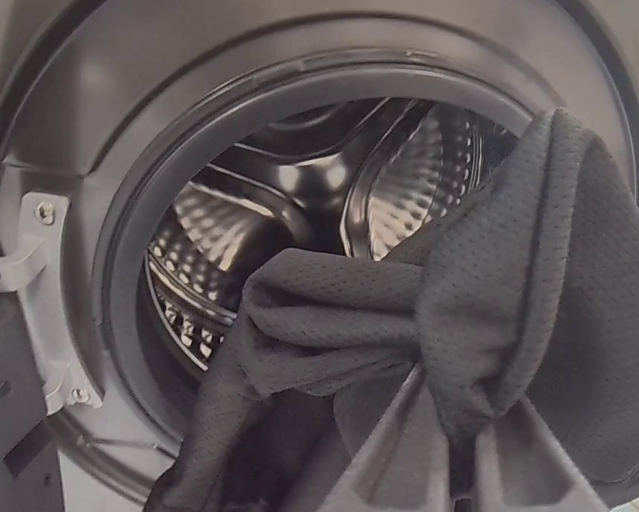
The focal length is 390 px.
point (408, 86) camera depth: 167 millimetres.
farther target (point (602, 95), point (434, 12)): Point (602, 95).
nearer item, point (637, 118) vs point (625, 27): Point (625, 27).
